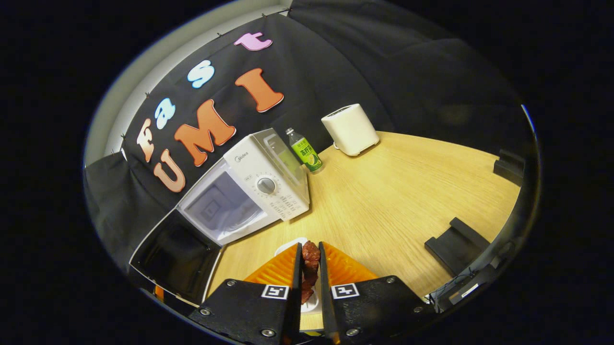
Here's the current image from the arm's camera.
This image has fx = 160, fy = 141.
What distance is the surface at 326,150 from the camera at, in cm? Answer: around 72.6 cm
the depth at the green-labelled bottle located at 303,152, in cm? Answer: around 53.2 cm
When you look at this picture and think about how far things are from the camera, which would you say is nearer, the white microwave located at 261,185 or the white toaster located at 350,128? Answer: the white microwave
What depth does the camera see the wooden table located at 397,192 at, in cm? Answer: around 25.7 cm
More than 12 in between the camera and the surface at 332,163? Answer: yes
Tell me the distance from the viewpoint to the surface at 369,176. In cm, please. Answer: around 36.0 cm
